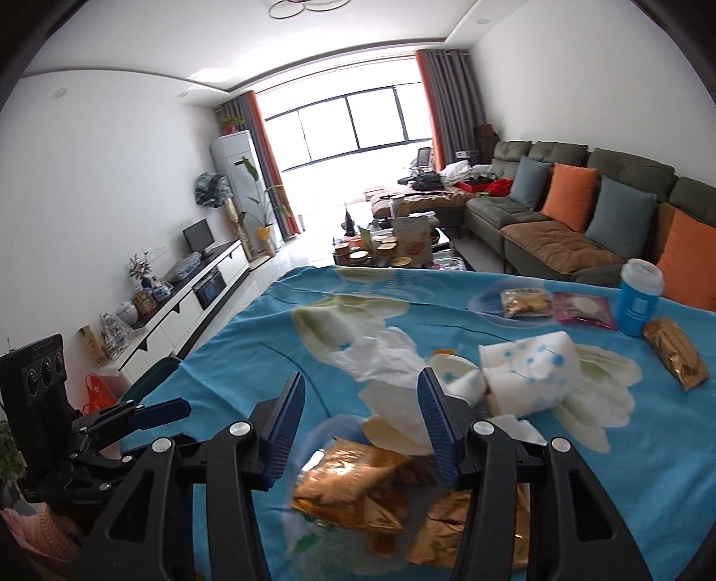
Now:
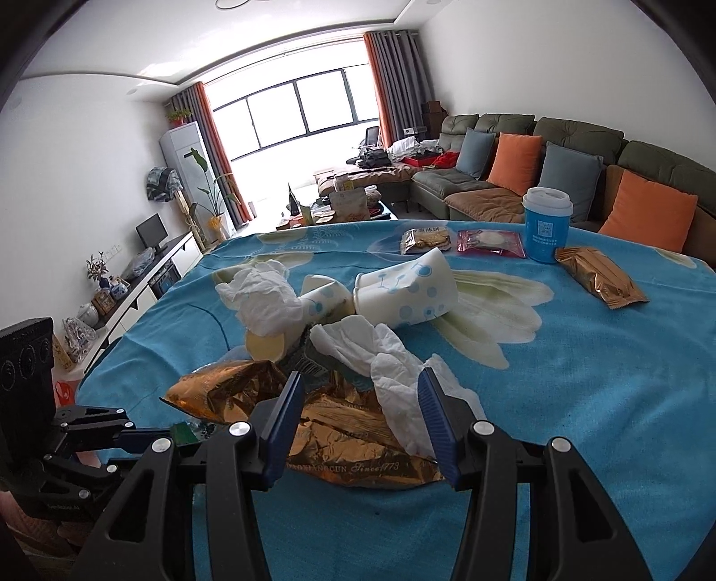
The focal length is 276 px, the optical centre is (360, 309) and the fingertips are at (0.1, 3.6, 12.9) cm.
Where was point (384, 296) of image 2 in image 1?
[522, 386]
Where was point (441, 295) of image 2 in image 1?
[567, 384]
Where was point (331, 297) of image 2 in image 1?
[477, 388]
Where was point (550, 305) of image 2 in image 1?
[640, 385]
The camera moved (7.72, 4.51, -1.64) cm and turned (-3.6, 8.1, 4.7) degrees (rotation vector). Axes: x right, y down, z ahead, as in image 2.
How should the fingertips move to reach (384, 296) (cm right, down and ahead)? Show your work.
Same point in image 1: (522, 386)
Lens distortion: too large to triangulate
Depth: about 20.4 cm
Right of the camera = (x - centre x) * depth / focal length = (384 - 360) * 20.4 / 276 = 1.8 cm
Down from the camera = (y - centre y) * depth / focal length = (296 - 309) * 20.4 / 276 = -1.0 cm
From the fingertips = (right, down, depth) - fingertips = (1.8, -1.0, 20.4) - (0.1, 3.6, 12.9) = (1.7, -4.6, 7.5) cm
If I closed now, would that point be between the fingertips? no
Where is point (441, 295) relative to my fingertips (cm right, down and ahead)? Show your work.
Same point in image 1: (567, 384)
Lens distortion: too large to triangulate
Depth: about 20.2 cm
Right of the camera: about 6.1 cm
Down from the camera: about -1.1 cm
From the fingertips = (right, down, depth) - fingertips = (6.1, -1.1, 20.2) - (0.1, 3.6, 12.9) = (6.0, -4.7, 7.3) cm
If I closed now, would that point be between the fingertips? no
